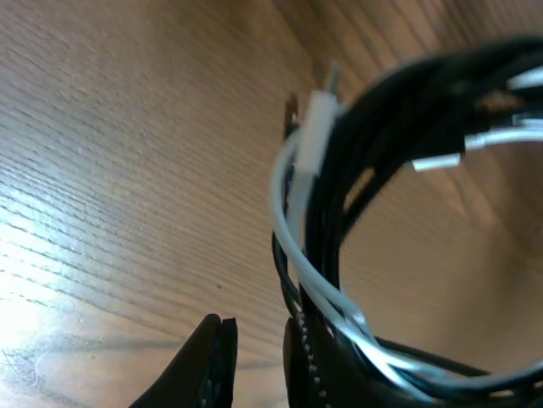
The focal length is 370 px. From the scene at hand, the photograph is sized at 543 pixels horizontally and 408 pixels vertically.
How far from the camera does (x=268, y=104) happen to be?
0.20m

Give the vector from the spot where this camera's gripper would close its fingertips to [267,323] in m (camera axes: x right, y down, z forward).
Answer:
(0.000, 0.055, 0.177)

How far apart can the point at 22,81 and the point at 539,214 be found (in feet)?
1.41

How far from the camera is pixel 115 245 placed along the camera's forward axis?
0.20 metres

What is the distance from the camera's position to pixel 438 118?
90 mm

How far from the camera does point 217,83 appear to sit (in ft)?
0.61

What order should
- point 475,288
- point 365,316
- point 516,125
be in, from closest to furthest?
1. point 516,125
2. point 365,316
3. point 475,288

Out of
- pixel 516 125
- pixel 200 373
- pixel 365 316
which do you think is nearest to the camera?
pixel 200 373

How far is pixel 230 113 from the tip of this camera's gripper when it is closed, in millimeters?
130

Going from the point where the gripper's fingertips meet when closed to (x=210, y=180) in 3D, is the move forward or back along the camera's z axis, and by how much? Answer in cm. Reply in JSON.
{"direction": "forward", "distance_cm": 11.1}

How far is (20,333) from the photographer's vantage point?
0.20 m

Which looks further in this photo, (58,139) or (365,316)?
(365,316)

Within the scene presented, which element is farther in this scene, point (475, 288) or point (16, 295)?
point (475, 288)

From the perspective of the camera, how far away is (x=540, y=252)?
0.40 m

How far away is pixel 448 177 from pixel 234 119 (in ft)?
0.60

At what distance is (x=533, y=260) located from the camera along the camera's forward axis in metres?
0.40

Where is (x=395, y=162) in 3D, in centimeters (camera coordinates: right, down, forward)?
(3.2, -1.1, 9.5)

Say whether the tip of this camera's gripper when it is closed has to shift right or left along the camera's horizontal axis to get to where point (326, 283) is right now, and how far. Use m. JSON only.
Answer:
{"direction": "right", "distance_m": 0.018}

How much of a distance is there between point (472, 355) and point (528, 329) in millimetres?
98

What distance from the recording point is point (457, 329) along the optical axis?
39.1 cm

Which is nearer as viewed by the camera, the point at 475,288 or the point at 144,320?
the point at 144,320

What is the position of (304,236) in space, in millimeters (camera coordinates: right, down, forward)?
(9, 9, 99)

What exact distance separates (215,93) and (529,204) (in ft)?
1.05

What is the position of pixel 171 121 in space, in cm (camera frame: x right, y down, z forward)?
(-5.0, -4.1, 18.4)

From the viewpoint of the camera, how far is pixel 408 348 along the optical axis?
0.37 m

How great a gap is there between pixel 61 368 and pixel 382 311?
9.79 inches

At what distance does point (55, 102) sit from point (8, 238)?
0.07m
